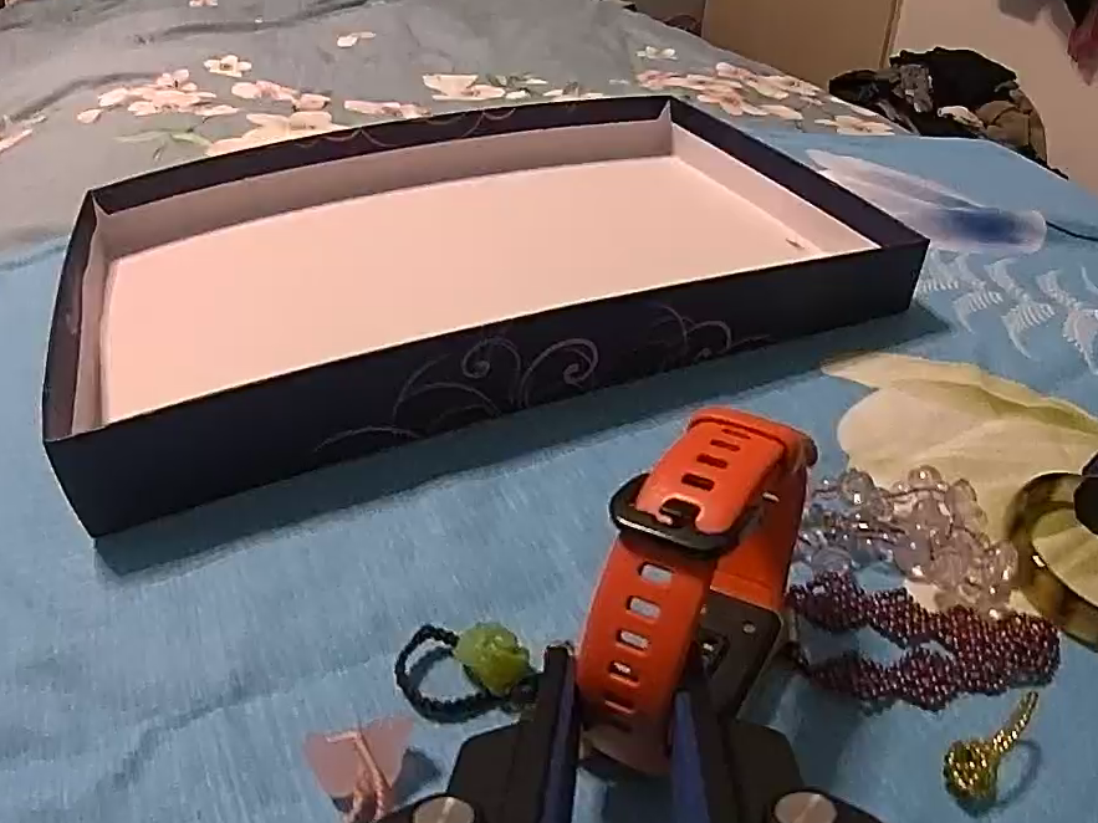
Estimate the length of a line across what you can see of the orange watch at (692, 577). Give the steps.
Physical span ≈ 6.1 cm
Edge pixels: (650, 770), (730, 409)
Span in the image = sqrt((730 - 650)^2 + (770 - 409)^2) = 370 px
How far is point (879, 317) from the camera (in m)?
0.281
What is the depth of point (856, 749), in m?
0.147
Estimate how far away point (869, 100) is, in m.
1.589
